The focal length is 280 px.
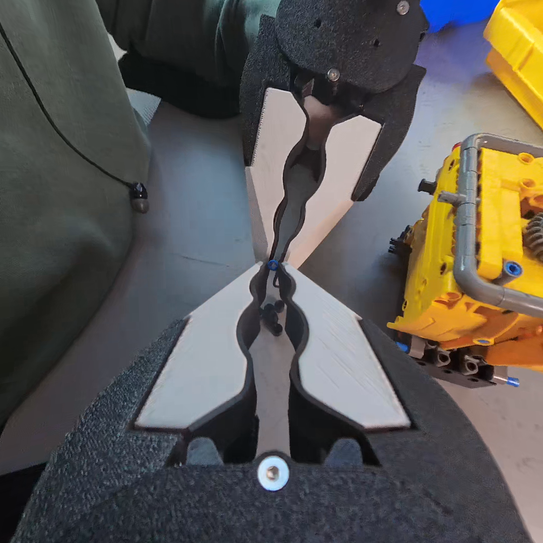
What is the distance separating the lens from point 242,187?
10.27 inches

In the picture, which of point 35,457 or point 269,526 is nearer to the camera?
point 269,526

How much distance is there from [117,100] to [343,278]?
0.214m

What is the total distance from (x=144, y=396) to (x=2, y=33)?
190 mm

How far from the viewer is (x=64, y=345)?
0.188 m

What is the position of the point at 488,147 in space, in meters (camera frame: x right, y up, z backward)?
(0.109, 0.061, -0.143)

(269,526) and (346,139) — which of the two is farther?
(346,139)

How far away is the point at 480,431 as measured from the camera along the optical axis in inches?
6.65

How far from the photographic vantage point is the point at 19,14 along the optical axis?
15.5 cm

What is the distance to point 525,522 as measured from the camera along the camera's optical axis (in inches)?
5.78

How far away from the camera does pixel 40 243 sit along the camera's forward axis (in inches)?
6.45

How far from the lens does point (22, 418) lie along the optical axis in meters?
0.169

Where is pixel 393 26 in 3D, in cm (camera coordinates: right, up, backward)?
(6.0, 11.9, -14.6)

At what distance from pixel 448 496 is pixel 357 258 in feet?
0.625

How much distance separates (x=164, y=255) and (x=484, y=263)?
206 mm

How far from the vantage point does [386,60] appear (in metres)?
0.147

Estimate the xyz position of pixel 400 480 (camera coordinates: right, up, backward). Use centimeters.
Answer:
(2.4, -3.8, -4.7)

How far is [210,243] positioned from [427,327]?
6.59 inches

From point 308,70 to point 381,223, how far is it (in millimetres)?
136

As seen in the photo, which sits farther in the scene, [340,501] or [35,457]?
[35,457]

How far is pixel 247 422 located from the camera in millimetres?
74
